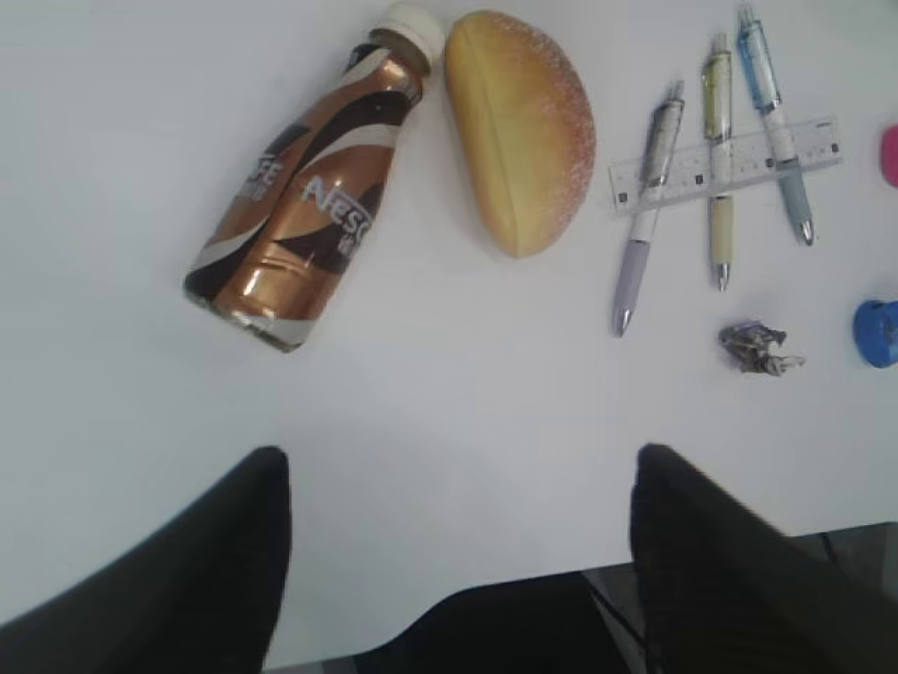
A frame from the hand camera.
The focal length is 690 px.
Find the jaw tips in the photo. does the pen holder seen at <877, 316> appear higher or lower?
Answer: higher
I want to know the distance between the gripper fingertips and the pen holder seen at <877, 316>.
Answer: 42.1 centimetres
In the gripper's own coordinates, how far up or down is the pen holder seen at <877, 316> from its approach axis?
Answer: 8.7 centimetres down
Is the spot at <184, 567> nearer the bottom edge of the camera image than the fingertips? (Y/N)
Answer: Y
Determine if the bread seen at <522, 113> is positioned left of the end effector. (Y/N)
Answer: N
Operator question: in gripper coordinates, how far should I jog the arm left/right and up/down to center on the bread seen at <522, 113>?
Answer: 2.9 centimetres right / 4.5 centimetres up
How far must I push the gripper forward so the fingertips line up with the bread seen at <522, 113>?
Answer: 22.5 centimetres
